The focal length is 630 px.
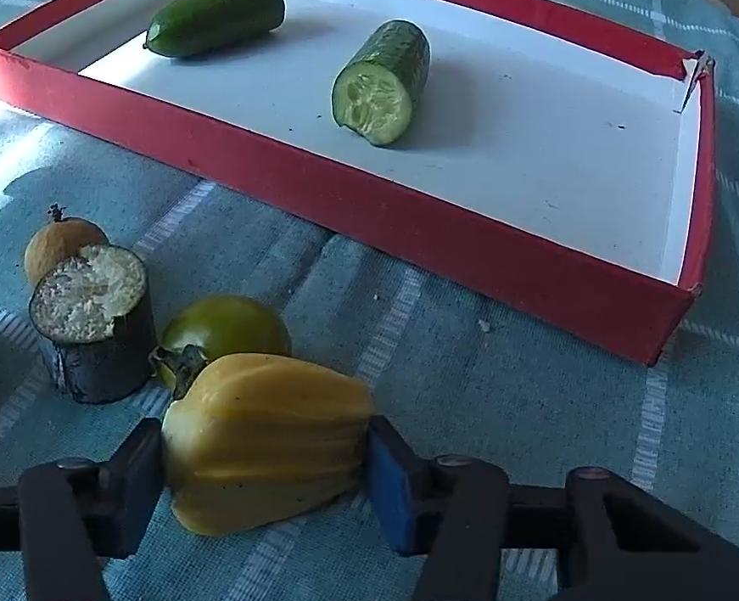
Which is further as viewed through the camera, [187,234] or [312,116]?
[312,116]

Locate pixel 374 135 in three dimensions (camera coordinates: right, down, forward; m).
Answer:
(0.003, -0.066, 0.250)

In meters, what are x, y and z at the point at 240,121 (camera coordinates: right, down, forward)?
(-0.054, -0.076, 0.259)

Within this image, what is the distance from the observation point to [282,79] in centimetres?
28.3

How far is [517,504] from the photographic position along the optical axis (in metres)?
0.090

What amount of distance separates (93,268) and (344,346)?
0.077 m

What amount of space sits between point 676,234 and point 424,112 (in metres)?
0.121

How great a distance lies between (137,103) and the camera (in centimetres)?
21.5

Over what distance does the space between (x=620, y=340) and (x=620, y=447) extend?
33 millimetres

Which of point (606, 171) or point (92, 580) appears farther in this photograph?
point (606, 171)

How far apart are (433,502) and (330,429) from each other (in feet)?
0.121

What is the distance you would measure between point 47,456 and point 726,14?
54.4 cm

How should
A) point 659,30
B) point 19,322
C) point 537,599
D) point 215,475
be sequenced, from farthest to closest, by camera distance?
point 659,30 → point 19,322 → point 537,599 → point 215,475

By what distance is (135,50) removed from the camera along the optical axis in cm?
29.7

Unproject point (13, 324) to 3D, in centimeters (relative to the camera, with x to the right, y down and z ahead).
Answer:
(-11.5, 0.9, 18.4)

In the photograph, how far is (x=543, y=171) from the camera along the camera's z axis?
0.836 ft

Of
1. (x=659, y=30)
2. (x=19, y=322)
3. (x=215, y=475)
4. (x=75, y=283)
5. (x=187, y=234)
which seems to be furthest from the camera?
(x=659, y=30)

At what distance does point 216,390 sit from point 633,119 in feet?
0.848

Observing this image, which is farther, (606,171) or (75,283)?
(606,171)

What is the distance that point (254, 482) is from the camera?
0.400ft

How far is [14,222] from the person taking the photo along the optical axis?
21.2 centimetres

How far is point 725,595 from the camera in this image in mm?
59

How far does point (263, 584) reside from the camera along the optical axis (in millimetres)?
143
